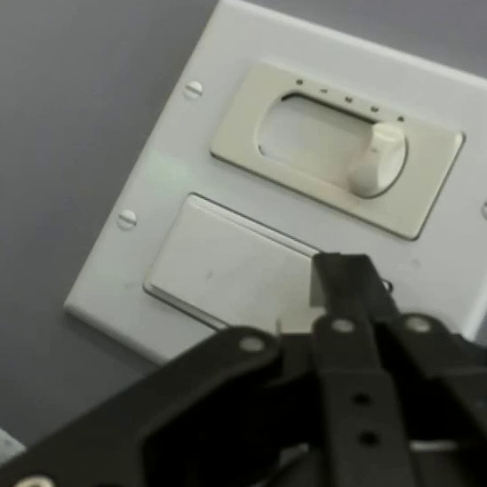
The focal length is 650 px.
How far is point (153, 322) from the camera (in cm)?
19.3
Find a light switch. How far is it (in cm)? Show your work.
Location: (229, 262)
Edge pixels: (211, 325), (258, 223)
Size in the image = √((258 - 211)² + (325 - 223)²) = 112 px
True size ≈ 3.2 cm
Depth = focal length · true size / size in the image = 650 · 3.2 / 112 = 18.6 cm
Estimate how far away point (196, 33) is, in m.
0.22
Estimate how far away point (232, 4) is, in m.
0.21
